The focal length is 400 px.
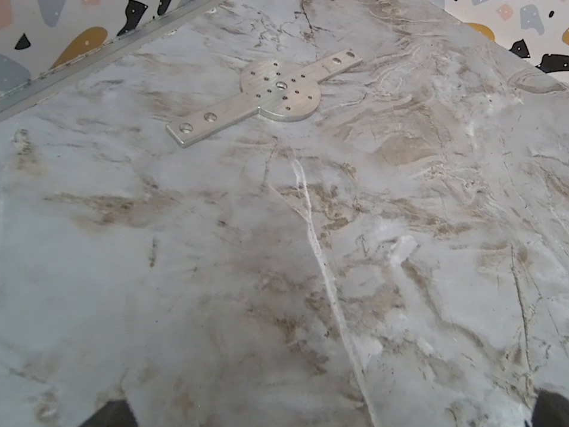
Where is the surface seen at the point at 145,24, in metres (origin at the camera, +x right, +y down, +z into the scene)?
(-0.136, -0.178, 0.416)

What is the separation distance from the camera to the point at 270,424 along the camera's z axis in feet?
0.664

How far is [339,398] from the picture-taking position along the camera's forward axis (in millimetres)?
214

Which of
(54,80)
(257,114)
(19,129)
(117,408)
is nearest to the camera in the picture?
(117,408)

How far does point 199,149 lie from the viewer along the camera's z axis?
0.930 feet

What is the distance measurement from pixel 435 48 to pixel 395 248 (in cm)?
26.5

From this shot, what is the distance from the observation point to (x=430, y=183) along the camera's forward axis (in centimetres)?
31.0

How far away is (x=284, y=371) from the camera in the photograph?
21.6 cm

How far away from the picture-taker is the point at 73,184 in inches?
9.92

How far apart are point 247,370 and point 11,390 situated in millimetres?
101

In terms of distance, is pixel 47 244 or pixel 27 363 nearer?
pixel 27 363

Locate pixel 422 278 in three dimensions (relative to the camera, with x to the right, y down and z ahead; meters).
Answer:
(0.094, 0.041, 0.261)

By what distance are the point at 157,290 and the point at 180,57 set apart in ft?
0.609

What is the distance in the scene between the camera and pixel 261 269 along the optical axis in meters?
0.244

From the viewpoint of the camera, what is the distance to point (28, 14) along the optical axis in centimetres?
31.8

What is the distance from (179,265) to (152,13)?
0.291 meters

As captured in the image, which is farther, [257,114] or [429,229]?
[257,114]

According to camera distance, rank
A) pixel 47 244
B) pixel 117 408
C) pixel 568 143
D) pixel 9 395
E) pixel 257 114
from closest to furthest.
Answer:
pixel 117 408 → pixel 9 395 → pixel 47 244 → pixel 257 114 → pixel 568 143

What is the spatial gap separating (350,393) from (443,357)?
6.4cm

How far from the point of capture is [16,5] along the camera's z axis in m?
0.308

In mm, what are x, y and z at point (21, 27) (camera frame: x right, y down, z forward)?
(-191, -130, 320)

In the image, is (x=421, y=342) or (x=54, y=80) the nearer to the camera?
(x=421, y=342)

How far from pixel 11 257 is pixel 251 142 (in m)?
0.151
